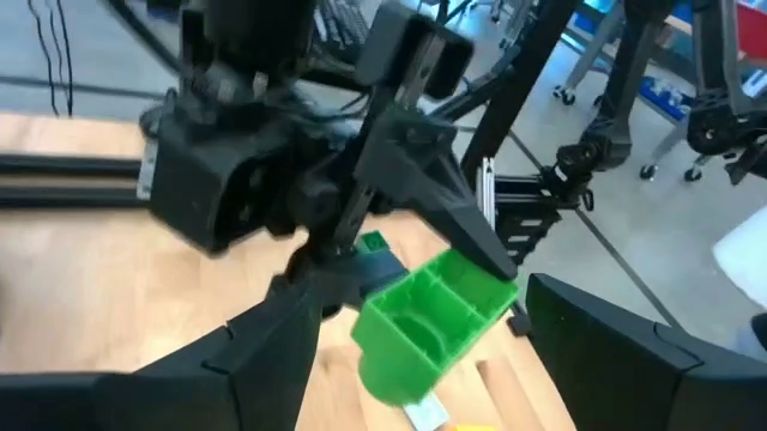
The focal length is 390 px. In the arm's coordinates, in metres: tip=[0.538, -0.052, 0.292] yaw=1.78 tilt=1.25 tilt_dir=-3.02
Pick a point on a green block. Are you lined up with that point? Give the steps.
Green block: at (433, 314)
Spot straight below the gripper: (401, 328)
Offset right in the picture: about 0.015 m
Offset up in the picture: about 0.014 m
Picture right, in the arm's axes = (cos(yaw), sin(yaw)) = (cos(1.78), sin(1.78)) = (-0.208, 0.978)
Picture up, in the arm's axes = (-sin(yaw), cos(yaw)) = (-0.978, -0.208)
Move = offset right * picture right + offset up * picture up = 0.015 * (-0.208, 0.978) + 0.014 * (-0.978, -0.208) = (-0.017, 0.012) m
New position = tip + move = (0.538, -0.052) + (-0.017, 0.012) = (0.521, -0.040) m
Distance to move = sqrt((-0.017)^2 + 0.012^2) = 0.021 m
Lined up (within 0.02 m)? 0.021 >= 0.02, so no
